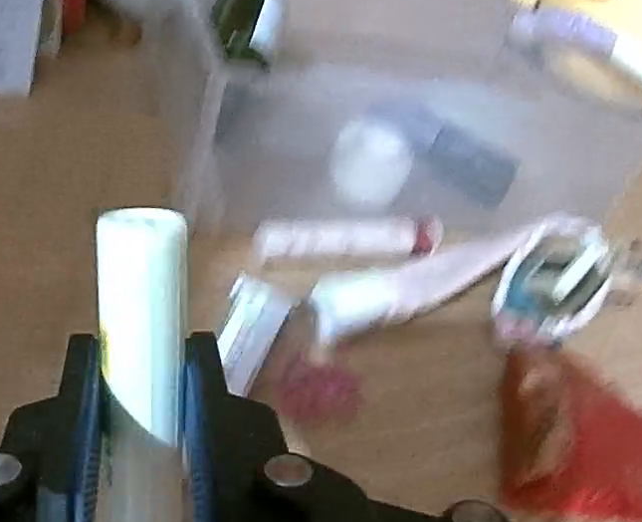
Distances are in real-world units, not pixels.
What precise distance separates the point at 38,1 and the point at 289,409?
21.3 centimetres

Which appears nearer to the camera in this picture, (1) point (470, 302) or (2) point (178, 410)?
(2) point (178, 410)

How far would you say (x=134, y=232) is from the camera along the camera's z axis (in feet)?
0.330

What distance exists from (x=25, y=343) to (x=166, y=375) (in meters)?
0.101

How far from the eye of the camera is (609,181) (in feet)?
1.016

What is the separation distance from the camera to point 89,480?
8.1 cm

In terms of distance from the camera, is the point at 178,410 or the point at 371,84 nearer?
the point at 178,410

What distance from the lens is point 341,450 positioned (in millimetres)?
196

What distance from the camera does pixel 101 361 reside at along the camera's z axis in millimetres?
108

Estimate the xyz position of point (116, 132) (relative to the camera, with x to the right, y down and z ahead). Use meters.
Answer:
(-0.097, -0.061, 0.276)

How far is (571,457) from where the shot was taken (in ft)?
0.616

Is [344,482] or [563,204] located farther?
[563,204]

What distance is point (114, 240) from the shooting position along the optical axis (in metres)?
0.101

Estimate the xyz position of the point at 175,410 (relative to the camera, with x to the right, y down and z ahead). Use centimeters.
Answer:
(-2.7, 2.9, 11.2)

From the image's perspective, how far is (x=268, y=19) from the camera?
300 millimetres

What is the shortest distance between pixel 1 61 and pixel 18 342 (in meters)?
0.161

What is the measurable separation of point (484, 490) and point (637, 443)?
0.249ft
